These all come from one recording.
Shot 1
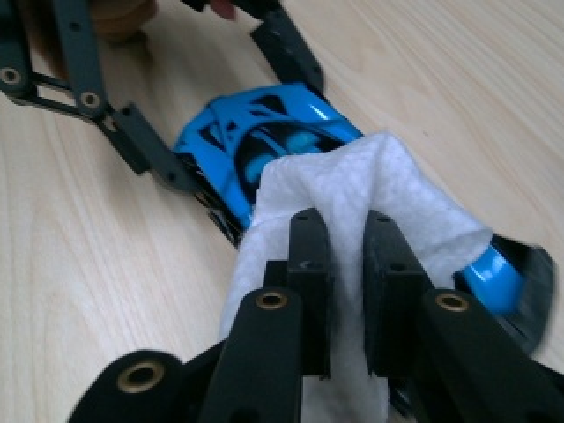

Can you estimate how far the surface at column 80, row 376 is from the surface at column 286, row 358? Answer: About 4.2 inches.
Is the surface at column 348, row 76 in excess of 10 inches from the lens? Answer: No.
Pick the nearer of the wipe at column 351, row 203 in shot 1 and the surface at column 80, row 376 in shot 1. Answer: It's the wipe at column 351, row 203 in shot 1.
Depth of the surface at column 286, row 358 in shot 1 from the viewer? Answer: 2.1 inches or so.
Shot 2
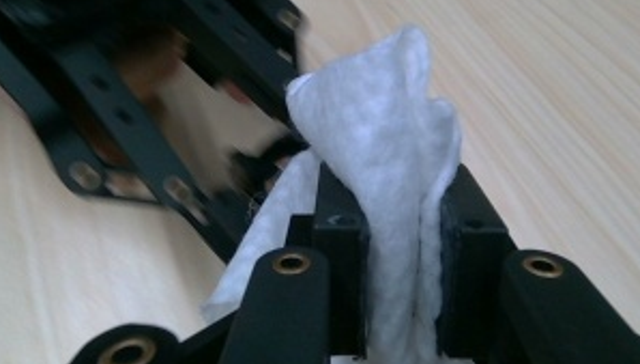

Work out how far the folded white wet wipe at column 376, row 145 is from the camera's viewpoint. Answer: It's 3.3 inches away.
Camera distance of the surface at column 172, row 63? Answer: I'd estimate 6.9 inches.
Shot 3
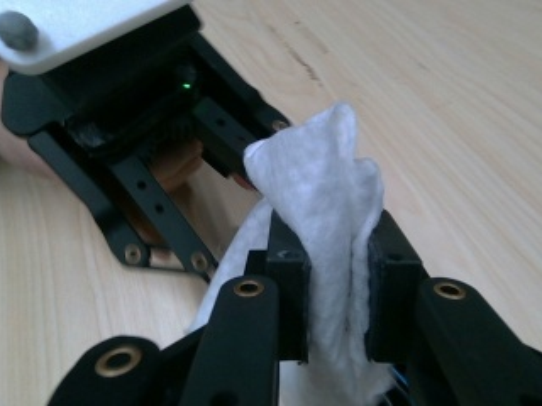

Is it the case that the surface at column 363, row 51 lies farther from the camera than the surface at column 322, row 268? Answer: Yes.
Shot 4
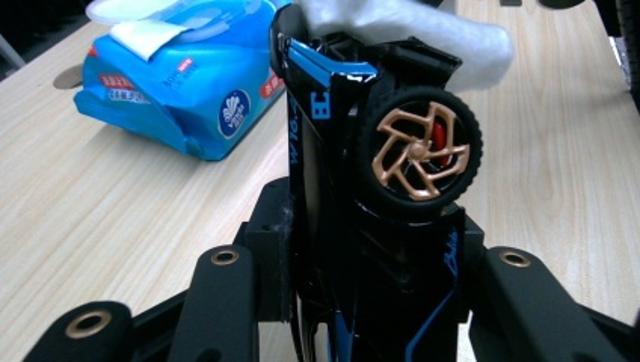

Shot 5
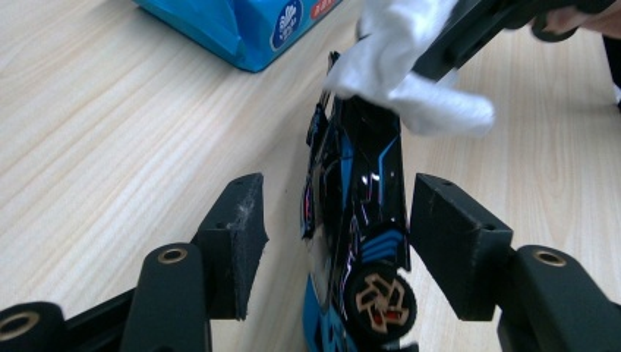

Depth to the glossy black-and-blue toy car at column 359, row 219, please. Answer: About 3.3 inches.
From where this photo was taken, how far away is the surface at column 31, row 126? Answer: The depth is 6.9 inches.
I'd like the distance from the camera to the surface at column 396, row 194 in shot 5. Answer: The depth is 3.4 inches.
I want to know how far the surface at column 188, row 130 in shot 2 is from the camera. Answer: Somewhere near 8.4 inches.
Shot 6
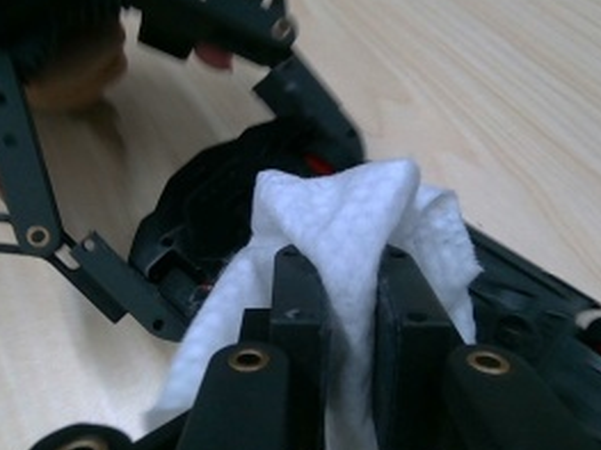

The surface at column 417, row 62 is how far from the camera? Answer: 8.7 inches from the camera.
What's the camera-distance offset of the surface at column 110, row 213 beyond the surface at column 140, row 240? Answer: It's 1.5 inches deeper.
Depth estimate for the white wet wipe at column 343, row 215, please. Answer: 3.4 inches, roughly.
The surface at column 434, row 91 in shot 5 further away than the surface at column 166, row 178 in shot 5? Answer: No.
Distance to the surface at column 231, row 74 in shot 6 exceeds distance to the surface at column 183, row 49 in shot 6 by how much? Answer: The surface at column 231, row 74 in shot 6 sits 2.6 inches further back.
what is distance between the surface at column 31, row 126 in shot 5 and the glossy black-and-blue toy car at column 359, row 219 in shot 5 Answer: They're about 7.6 inches apart.
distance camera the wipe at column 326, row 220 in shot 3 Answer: 3.2 inches, roughly.
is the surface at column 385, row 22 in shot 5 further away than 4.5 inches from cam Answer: No.
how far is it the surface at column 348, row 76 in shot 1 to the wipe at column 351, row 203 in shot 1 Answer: Straight line: 5.5 inches.
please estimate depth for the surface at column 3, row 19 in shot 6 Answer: I'd say 4.6 inches.
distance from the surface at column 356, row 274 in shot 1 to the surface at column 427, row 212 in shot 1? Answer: Somewhere around 0.9 inches.
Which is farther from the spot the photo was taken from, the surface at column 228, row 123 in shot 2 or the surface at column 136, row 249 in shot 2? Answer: The surface at column 228, row 123 in shot 2, I'd say.
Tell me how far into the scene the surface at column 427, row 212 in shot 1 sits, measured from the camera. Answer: 3.5 inches.
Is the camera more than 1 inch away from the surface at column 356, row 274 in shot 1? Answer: Yes.
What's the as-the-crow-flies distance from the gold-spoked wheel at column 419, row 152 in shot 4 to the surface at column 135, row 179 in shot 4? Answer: About 9.6 inches apart.
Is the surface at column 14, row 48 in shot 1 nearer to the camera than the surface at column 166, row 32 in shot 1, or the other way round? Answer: That would be the surface at column 14, row 48 in shot 1.
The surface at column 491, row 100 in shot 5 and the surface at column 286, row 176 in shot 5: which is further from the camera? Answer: Farther: the surface at column 491, row 100 in shot 5
